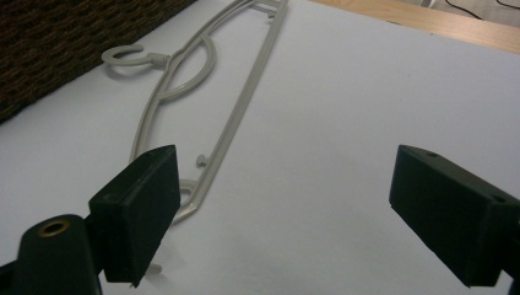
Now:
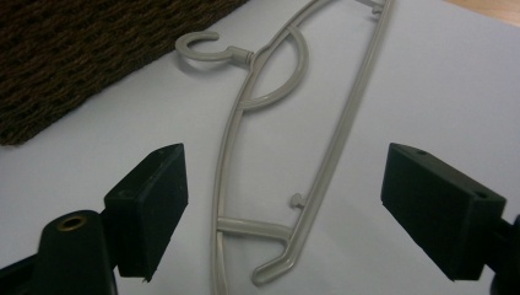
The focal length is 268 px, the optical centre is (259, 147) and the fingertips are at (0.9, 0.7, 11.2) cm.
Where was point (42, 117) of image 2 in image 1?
out of view
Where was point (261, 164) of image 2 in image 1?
[174, 138]
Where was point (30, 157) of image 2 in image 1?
out of view
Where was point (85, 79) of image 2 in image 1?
[17, 89]
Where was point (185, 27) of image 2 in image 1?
[112, 42]
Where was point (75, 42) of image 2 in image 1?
[4, 56]
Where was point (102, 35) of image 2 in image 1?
[30, 50]
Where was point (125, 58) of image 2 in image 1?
[56, 70]
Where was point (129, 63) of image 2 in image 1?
[60, 75]
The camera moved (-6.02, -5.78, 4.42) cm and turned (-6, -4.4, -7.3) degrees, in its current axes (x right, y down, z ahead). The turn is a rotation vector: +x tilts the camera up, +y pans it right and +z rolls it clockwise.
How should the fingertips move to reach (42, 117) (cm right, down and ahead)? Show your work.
Match in image 1: out of view, so can't triangulate
Depth: about 23.4 cm
Right of the camera: about -19.2 cm
Down from the camera: about -2.6 cm
Offset = (right, down, depth) - fingertips = (-19.2, -2.6, 23.4) - (0.9, 0.7, 11.2) = (-20.1, -3.3, 12.2) cm
Between the fingers? no
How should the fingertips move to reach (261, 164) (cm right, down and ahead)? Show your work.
Match in image 1: (174, 138)
Lens distortion: small
Corrected for the turn = (174, 138) rotated by (6, 4.4, 7.3) degrees = (199, 101)
Parallax in y = 101 - 164 = -63 px
Pixels from centre = 101 - 147 = -46 px
Depth = (focal length * move down - pixels from centre * move ahead) / parallax = (268 * (-5.78) - (-46) * 4.42) / (-63) = (-1549.04 - (-203.32)) / (-63) = -1345.72 / (-63) = 21.4 cm
Right of the camera = (x - centre x) * depth / focal length = (261 - 259) * 21.4 / 268 = 0.2 cm
Down from the camera = (y - centre y) * depth / focal length = (164 - 147) * 21.4 / 268 = 1.4 cm
Offset = (right, down, depth) - fingertips = (0.2, 1.4, 21.4) - (0.9, 0.7, 11.2) = (-0.7, 0.7, 10.2) cm
Between the fingers? no
